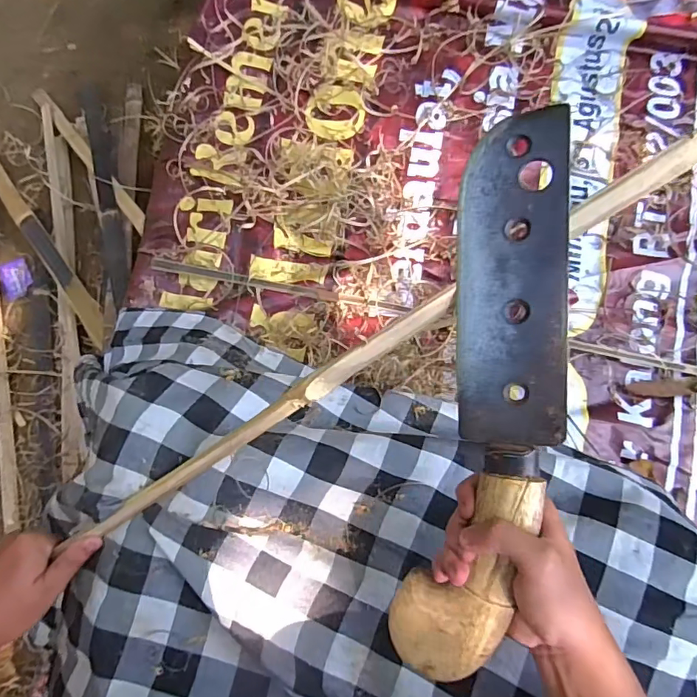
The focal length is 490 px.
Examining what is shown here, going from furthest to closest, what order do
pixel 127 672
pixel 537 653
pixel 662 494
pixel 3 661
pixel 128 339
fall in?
pixel 3 661, pixel 128 339, pixel 662 494, pixel 127 672, pixel 537 653

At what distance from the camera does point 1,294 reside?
1.057 m

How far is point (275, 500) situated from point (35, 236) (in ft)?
2.828

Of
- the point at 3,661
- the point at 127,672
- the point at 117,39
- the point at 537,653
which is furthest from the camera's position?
the point at 117,39

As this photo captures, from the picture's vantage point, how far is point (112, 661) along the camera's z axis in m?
0.369

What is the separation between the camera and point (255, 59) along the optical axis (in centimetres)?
69.3

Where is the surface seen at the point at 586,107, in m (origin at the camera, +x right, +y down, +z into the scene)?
(0.339, -0.342, 0.700)

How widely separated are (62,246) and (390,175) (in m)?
0.783

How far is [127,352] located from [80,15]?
1.039 meters

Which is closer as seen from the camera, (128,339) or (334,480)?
(334,480)

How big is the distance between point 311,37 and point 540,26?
0.315 meters

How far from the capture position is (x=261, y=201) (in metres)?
0.641

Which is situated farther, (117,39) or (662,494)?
(117,39)

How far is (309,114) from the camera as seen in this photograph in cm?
68.8

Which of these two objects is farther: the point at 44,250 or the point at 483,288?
the point at 44,250

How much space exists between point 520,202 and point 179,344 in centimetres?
40.7

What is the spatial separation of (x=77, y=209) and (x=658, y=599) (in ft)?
3.958

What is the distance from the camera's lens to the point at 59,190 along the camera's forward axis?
1.077 meters

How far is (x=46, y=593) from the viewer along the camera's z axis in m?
0.398

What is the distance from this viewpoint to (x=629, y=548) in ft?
1.249

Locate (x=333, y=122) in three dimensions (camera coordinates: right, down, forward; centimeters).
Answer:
(-2.0, -31.3, 68.8)

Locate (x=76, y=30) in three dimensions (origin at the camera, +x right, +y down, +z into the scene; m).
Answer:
(-0.630, -0.736, 1.168)

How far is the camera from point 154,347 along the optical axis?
584 millimetres
